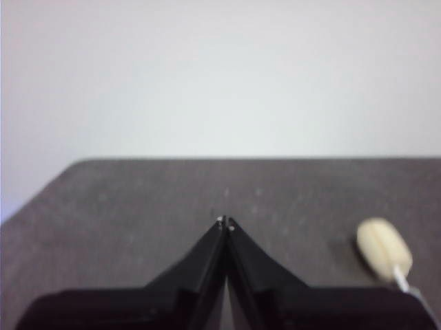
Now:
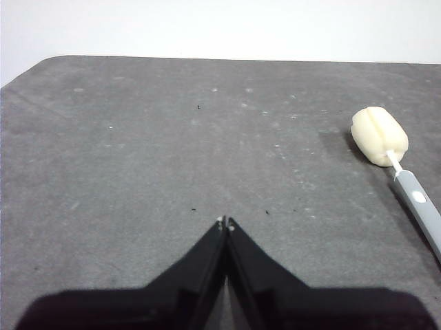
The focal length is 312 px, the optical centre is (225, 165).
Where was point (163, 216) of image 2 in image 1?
out of view
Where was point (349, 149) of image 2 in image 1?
[356, 261]
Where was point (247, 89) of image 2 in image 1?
[256, 192]
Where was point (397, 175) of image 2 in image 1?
hidden
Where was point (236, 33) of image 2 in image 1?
[245, 137]
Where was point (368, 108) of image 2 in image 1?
[372, 220]
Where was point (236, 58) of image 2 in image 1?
[246, 157]
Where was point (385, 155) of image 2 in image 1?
[391, 274]
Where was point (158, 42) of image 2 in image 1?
[176, 146]
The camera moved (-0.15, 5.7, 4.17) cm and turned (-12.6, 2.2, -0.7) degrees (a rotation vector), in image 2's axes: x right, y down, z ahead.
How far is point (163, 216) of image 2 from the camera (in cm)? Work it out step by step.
Match in image 1: out of view, so can't triangulate
Estimated depth: about 29.9 cm
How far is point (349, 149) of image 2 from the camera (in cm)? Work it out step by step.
Match in image 1: (356, 261)
Lens distortion: small
Without the rotation = (356, 261) rotated by (12.6, -2.2, 0.7) degrees = (336, 190)
Shift in y = 190 - 149 = 41 px
Pixels from centre = 190 - 165 = 25 px
Depth = (focal length * move down - pixels from centre * move ahead) / shift = (312 * 5.7 - 25 * 4.17) / 41 = (1778.4 - 104.25) / 41 = 1674.15 / 41 = 40.8 cm
